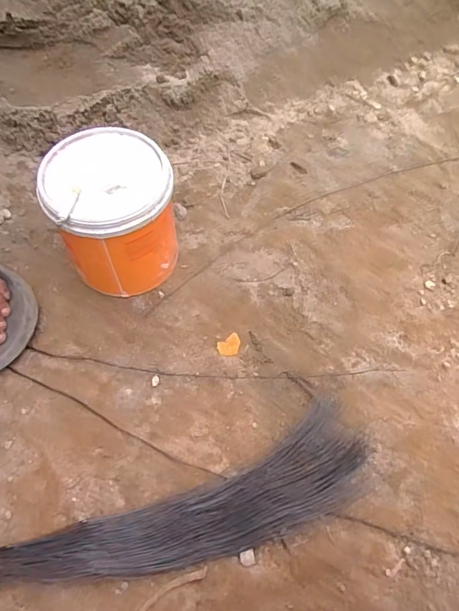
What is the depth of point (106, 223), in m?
0.555
